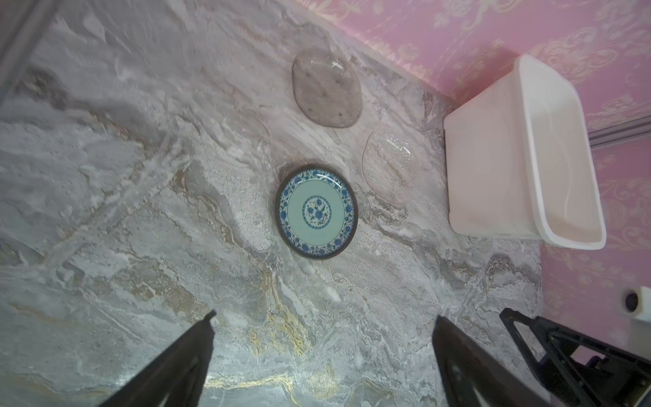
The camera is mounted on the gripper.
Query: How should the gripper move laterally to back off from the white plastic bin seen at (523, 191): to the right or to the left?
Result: left
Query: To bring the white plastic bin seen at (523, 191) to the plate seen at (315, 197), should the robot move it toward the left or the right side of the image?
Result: left
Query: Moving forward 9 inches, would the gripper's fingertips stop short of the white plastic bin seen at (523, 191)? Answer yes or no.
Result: yes
